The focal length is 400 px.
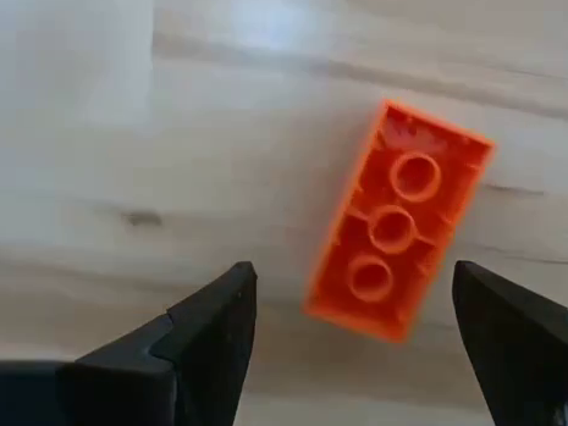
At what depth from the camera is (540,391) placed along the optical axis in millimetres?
65

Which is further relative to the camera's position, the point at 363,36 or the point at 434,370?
the point at 434,370

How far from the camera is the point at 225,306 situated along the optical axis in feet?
0.265

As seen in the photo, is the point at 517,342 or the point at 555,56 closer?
the point at 517,342

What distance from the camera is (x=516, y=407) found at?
73 mm

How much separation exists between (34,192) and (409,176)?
125 mm

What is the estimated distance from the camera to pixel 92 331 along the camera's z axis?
0.154 meters

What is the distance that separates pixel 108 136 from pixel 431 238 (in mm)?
107

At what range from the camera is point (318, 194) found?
13.1cm

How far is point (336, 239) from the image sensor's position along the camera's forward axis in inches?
4.40

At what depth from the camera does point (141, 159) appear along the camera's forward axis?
135 mm

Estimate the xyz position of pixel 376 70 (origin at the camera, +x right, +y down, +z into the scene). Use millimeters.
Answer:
(29, -44, 119)

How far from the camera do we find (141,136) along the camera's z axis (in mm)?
133

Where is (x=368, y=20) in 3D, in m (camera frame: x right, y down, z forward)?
(0.025, -0.058, 0.116)

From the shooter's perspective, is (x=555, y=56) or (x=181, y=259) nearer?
(x=555, y=56)

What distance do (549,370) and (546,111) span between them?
0.088 metres

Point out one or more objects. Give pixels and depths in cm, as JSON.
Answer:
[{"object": "orange block", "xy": [397, 242], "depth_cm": 11.0}]

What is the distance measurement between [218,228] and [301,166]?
0.036 metres
